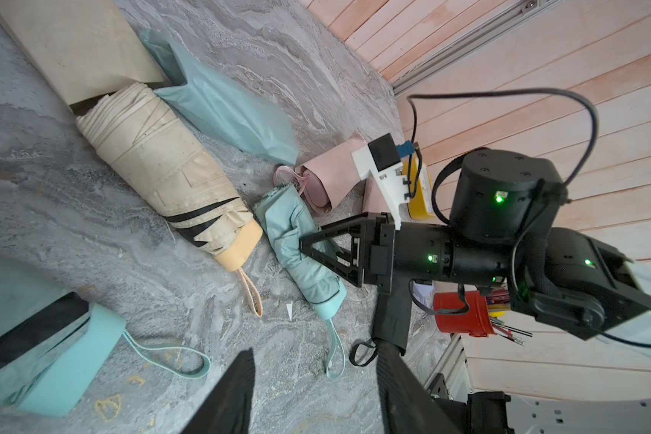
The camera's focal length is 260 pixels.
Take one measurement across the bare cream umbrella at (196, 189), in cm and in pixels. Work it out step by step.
Actual size ≈ 5.7 cm
Edge pixels: (166, 219), (219, 167)
Size in the image = √((219 − 166)² + (219 − 167)²) = 74 px
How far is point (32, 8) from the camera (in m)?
0.165
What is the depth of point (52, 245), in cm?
16.5
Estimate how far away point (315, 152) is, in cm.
40.1
